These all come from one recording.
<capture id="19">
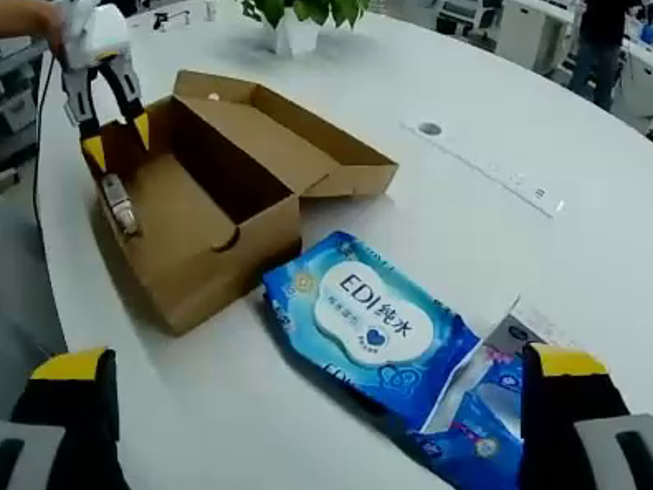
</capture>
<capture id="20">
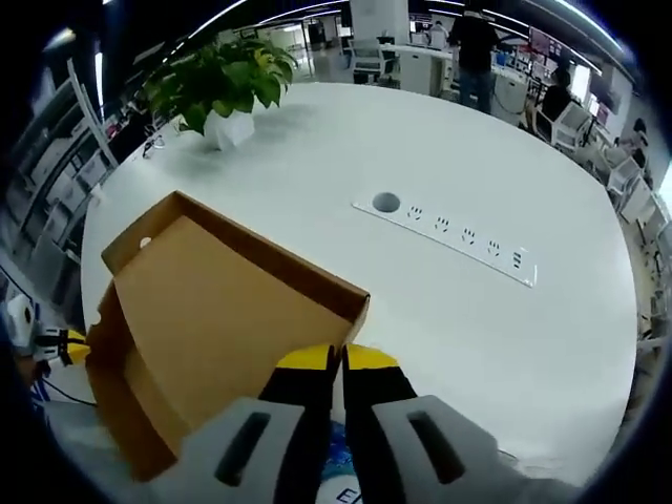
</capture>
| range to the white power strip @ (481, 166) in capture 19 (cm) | 48.1 |
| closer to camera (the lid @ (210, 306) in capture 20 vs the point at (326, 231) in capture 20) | lid @ (210, 306) in capture 20 |
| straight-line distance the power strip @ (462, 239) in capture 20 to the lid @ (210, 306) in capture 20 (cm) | 30.4 |
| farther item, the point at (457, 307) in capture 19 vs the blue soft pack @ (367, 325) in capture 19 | point at (457, 307) in capture 19 |
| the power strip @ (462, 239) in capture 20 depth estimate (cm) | 26.5 |
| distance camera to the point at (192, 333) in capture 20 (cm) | 15.0 |
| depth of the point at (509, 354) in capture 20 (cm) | 17.3 |
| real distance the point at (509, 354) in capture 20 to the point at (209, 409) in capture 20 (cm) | 29.5 |
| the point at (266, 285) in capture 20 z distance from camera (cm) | 18.0 |
